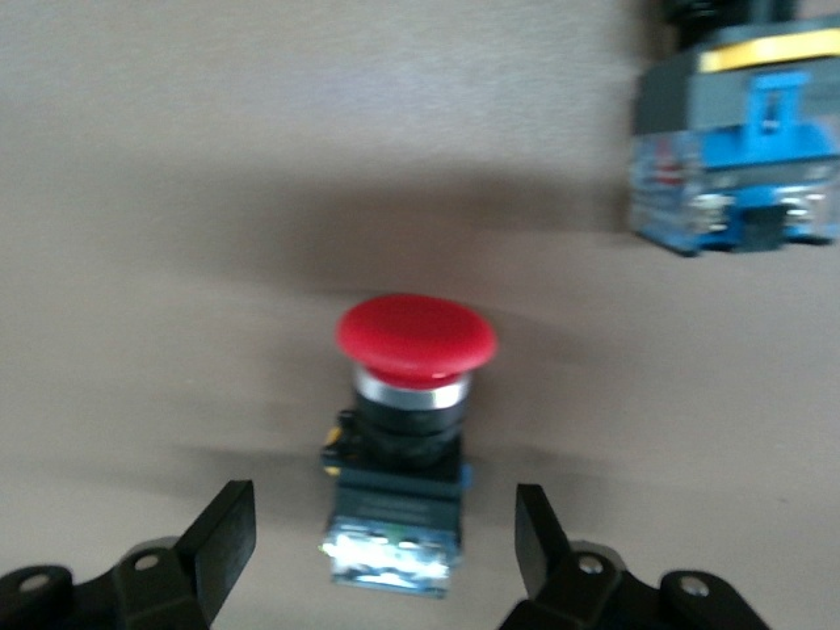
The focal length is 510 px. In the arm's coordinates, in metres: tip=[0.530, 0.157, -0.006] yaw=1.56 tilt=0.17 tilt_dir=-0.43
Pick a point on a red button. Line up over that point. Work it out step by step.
Red button: pixel (415, 339)
Going straight down, the gripper lands at: (389, 501)
Error right in the picture ≈ 0.011 m
Error up in the picture ≈ 0.064 m
Picture right, in the arm's axes = (cos(yaw), sin(yaw)) = (cos(1.56), sin(1.56)) = (0.011, 1.000)
Picture up, in the arm's axes = (-sin(yaw), cos(yaw)) = (-1.000, 0.011)
Move = error right × picture right + error up × picture up = 0.011 × (0.011, 1.000) + 0.064 × (-1.000, 0.011) = (-0.064, 0.012) m
New position = tip + move = (0.530, 0.157) + (-0.064, 0.012) = (0.466, 0.169) m
Distance to move = √((-0.064)² + 0.012²) = 0.065 m
Lined up before the move (within 0.02 m)? 0.065 ≥ 0.02, so no
